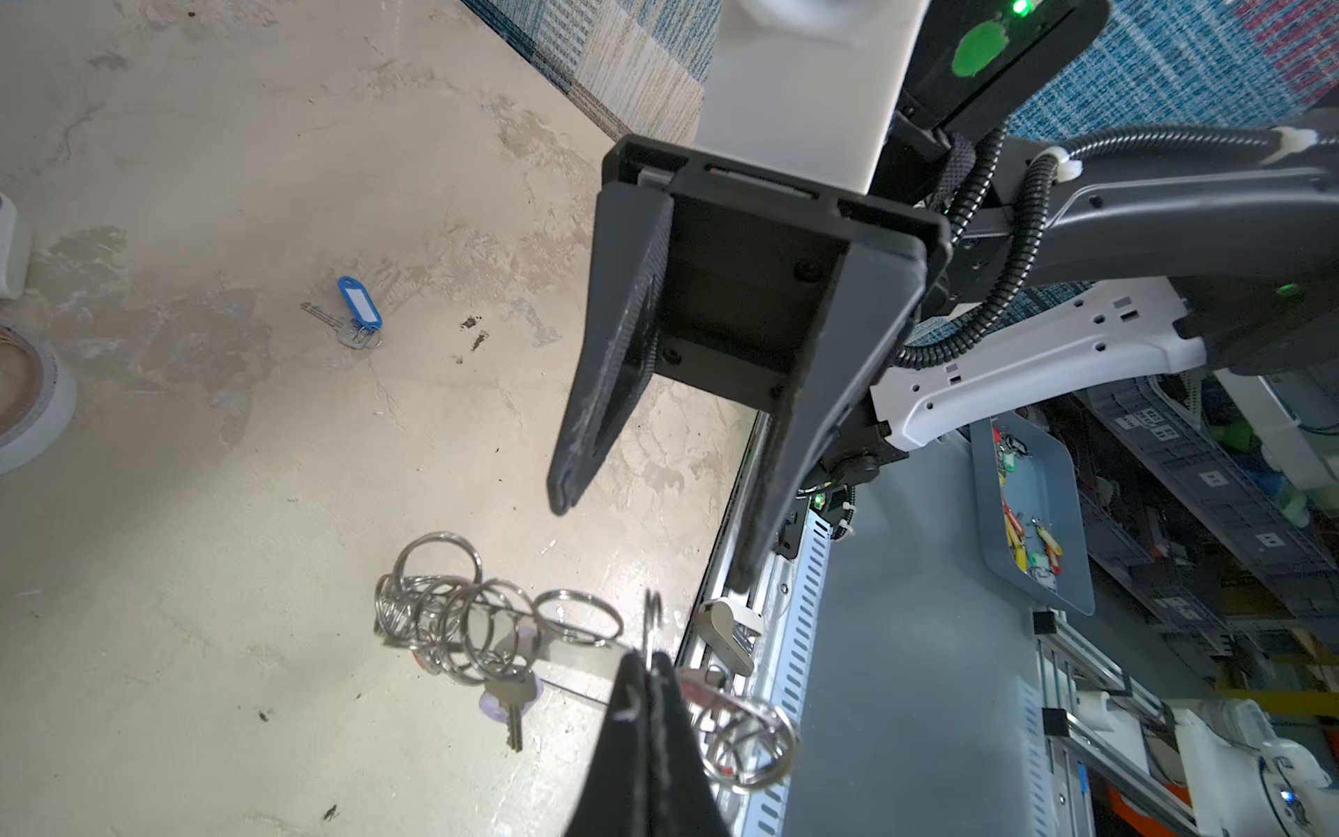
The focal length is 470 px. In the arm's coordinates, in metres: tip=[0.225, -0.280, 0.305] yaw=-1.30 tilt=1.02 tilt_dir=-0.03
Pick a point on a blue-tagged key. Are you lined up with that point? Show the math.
Blue-tagged key: pixel (356, 294)
Spot straight below the gripper: (452, 673)
Offset right in the image ≈ -0.122 m
Offset up in the image ≈ 0.257 m
Image right, in the arm's axes = (cos(yaw), sin(yaw)) = (cos(-1.30), sin(-1.30)) = (0.267, -0.964)
Image up, in the arm's axes = (-sin(yaw), cos(yaw)) = (0.964, 0.267)
Move = offset right × image right + offset up × image up = -0.122 × (0.267, -0.964) + 0.257 × (0.964, 0.267) = (0.215, 0.186) m
New position = tip + move = (0.225, -0.280) + (0.215, 0.186) = (0.440, -0.094) m
Distance to move = √(0.215² + 0.186²) = 0.284 m
Lined up (within 0.02 m)? 0.284 ≥ 0.02, so no
